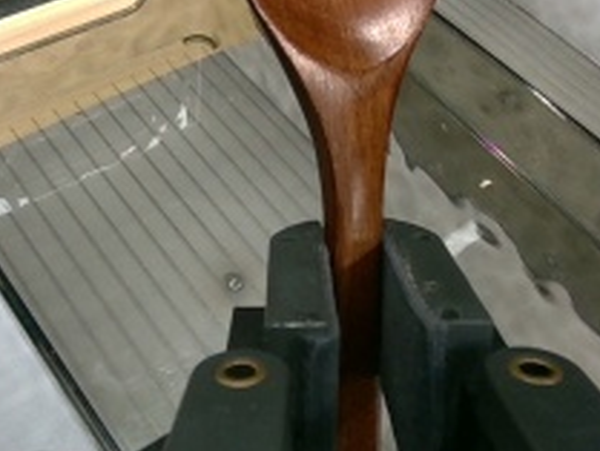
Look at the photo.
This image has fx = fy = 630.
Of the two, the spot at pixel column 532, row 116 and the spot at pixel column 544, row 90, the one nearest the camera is the spot at pixel column 532, row 116.
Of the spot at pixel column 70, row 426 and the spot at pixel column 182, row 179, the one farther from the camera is the spot at pixel column 182, row 179.
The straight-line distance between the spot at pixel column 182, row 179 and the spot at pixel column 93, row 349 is 8.4 centimetres.
